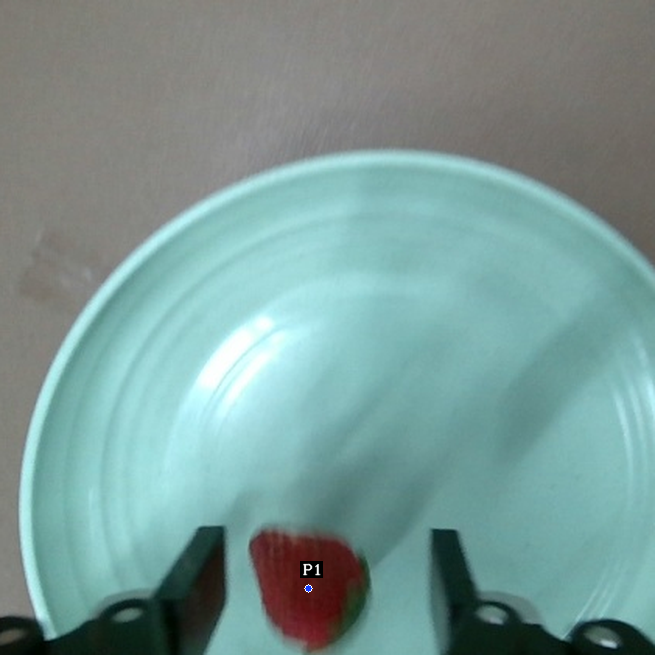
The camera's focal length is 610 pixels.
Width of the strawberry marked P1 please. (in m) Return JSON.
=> {"value_m": 0.03}
